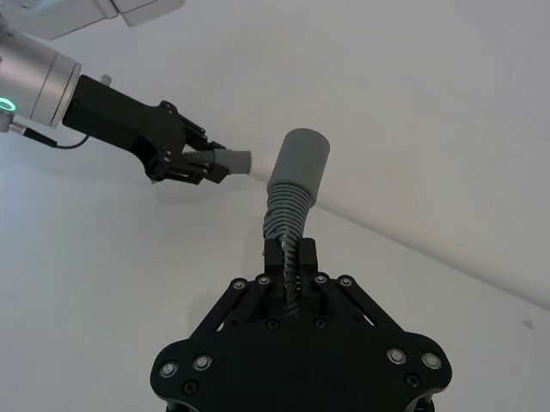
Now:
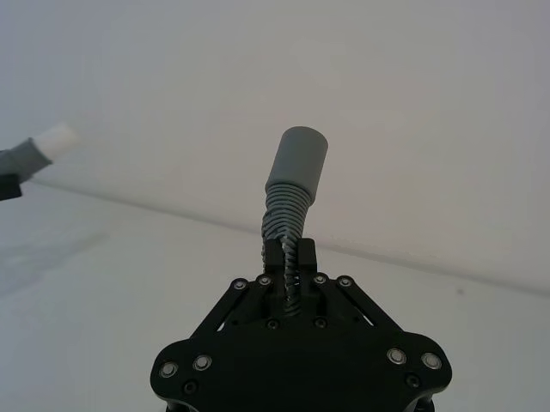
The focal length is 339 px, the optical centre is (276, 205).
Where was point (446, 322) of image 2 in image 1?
[509, 356]
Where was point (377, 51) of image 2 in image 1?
out of view
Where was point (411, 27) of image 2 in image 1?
out of view
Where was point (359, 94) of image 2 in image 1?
[467, 30]
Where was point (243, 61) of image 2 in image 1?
out of view
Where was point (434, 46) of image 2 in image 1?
out of view
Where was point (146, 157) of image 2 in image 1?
[181, 83]
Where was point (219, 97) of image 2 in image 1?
[270, 15]
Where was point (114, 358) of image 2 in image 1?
[101, 320]
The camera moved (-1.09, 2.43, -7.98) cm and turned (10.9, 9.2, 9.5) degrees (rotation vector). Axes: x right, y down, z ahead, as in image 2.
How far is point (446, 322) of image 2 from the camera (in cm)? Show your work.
In image 1: (509, 356)
Lens distortion: small
Without the rotation = (509, 356) rotated by (-10.9, -9.2, -9.5) degrees = (479, 383)
Shift in y = 383 - 322 = 61 px
Pixels from centre = 383 - 205 = 178 px
Depth = (focal length * move down - pixels from centre * move ahead) / shift = (339 * 2.43 - 178 * (-7.98)) / 61 = (823.77 - (-1420.44)) / 61 = 2244.21 / 61 = 36.8 cm
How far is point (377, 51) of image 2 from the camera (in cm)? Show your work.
In image 1: out of view, so can't triangulate
Depth by eye ≈ 34.2 cm
